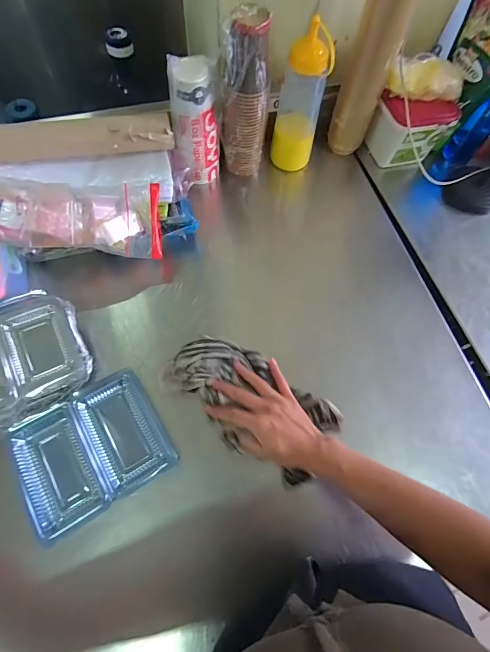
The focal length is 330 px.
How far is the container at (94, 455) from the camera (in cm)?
45.5
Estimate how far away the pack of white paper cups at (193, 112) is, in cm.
55.9
